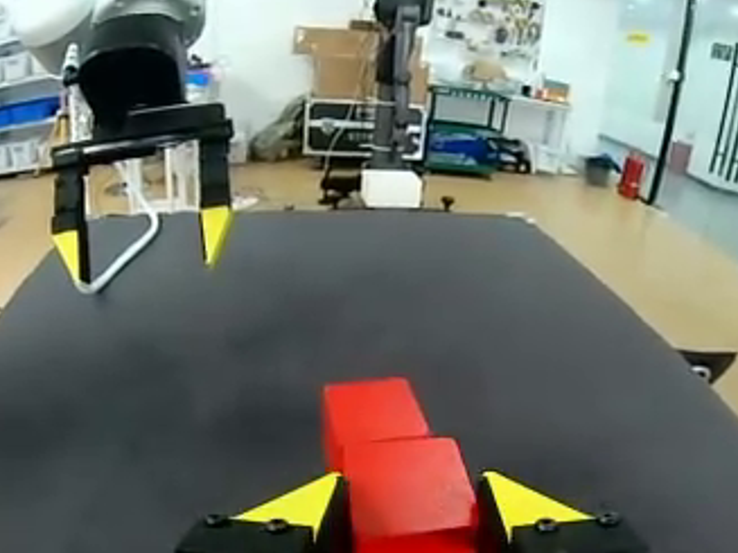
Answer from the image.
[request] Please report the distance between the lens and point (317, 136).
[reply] 3.83 m
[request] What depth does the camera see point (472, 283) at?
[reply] 0.50 m
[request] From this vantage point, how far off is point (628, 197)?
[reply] 4.17 m
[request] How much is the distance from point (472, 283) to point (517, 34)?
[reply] 4.60 m
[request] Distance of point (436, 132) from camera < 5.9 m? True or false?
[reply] true
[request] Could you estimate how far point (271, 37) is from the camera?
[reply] 3.89 m
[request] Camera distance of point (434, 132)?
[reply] 4.14 m
